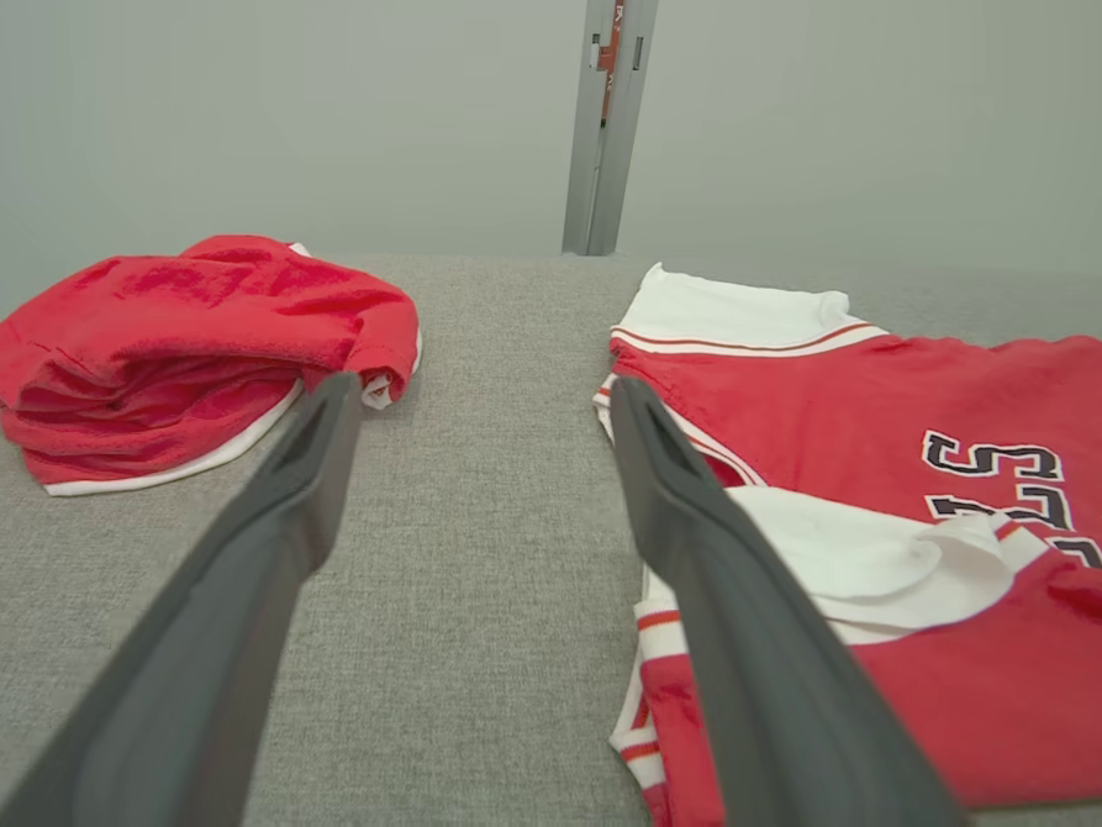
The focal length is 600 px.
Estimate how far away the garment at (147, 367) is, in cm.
27.3
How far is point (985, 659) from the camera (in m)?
0.185
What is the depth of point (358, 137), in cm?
71.8
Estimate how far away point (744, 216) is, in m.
0.789
